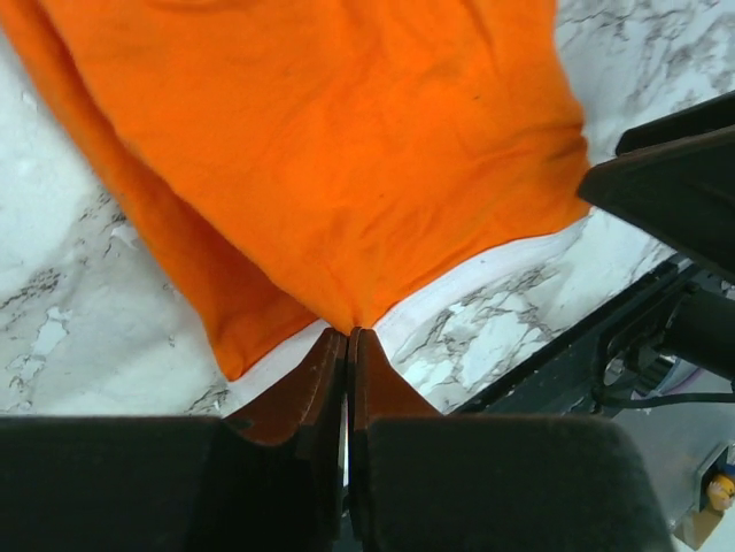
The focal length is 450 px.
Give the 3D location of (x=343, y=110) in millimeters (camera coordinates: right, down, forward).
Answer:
(-10, -63, 165)

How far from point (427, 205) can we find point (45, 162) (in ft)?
0.448

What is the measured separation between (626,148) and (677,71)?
0.113 m

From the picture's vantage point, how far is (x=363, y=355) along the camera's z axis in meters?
0.112

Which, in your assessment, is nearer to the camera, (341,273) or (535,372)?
(341,273)

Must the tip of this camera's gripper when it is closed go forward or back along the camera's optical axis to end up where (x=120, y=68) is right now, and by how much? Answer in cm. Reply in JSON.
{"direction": "back", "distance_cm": 2.6}

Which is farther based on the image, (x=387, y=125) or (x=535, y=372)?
(x=535, y=372)

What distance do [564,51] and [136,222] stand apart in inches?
8.34

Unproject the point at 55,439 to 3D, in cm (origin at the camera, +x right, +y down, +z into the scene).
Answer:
(-2.3, 1.1, 3.2)

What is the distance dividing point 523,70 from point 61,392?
21.9 cm

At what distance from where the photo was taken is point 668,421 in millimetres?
515

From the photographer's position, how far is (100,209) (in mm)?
140

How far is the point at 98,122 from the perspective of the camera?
0.128 metres

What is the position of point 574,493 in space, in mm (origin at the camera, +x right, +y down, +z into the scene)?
(14, 14, 30)

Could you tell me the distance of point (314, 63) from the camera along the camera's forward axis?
0.500 ft

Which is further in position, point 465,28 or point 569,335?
point 569,335

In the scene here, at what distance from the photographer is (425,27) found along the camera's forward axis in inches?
6.51

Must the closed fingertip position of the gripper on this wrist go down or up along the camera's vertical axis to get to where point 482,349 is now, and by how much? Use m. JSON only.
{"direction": "down", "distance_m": 0.022}

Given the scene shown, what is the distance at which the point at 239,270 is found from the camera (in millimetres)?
166

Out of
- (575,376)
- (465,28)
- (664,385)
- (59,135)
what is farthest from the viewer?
(664,385)

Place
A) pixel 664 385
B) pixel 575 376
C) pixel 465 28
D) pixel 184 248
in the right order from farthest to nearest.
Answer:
pixel 664 385 > pixel 575 376 > pixel 465 28 > pixel 184 248

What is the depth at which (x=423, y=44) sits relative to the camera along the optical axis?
0.168 metres

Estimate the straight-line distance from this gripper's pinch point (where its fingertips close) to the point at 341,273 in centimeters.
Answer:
4.0

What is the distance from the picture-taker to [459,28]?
17.3cm

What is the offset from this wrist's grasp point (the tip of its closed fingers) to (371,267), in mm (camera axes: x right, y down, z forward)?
(7, -25, 41)

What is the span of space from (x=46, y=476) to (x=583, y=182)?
0.639ft

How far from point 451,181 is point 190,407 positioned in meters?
0.146
